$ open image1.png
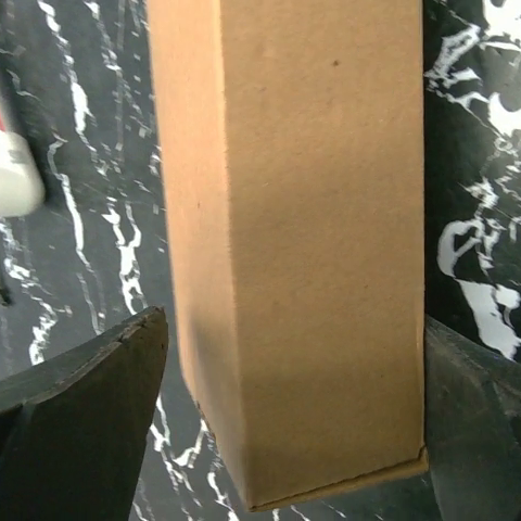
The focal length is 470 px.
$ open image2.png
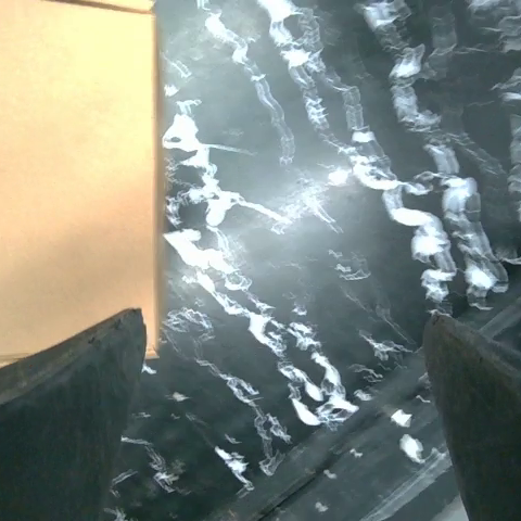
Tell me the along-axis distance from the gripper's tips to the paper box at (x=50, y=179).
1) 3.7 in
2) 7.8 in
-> 1)
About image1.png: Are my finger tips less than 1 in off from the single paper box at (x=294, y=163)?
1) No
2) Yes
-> 1)
